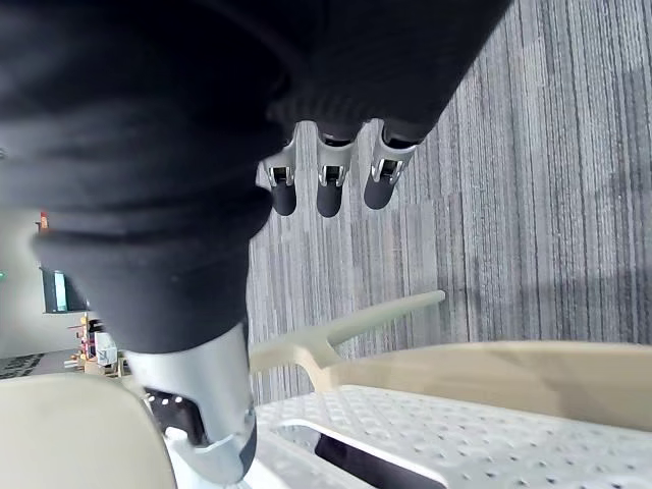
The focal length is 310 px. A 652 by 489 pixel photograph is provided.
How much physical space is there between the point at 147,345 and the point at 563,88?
64.9cm

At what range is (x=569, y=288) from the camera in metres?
0.49

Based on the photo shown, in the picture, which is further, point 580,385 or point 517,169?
point 517,169

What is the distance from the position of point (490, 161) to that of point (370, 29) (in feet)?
2.05

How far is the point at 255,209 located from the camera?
0.06 m

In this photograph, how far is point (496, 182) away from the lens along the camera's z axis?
0.57 meters

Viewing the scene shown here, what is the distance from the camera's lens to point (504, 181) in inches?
21.81

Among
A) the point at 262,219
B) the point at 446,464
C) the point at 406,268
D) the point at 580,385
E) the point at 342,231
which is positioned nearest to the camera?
the point at 262,219

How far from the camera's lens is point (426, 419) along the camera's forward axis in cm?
15.3

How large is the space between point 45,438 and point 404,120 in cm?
34.7

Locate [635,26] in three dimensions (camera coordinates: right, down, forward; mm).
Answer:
(433, -315, 399)

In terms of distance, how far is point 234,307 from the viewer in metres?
0.07

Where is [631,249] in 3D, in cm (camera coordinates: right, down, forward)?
(43.9, -1.0, 42.7)

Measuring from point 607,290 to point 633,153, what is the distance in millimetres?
197

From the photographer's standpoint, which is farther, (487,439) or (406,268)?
(406,268)

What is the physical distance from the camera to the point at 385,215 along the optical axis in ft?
2.61

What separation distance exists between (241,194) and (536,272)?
2.003 feet

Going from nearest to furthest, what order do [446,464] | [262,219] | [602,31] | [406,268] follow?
[262,219], [446,464], [602,31], [406,268]

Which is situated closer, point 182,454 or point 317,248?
point 182,454

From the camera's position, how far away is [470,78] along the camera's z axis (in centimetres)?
58.9

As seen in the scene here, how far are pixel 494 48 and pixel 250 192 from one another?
695mm

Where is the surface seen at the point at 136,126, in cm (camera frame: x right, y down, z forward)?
(-2.5, -1.8, 4.2)

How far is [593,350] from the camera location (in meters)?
0.15
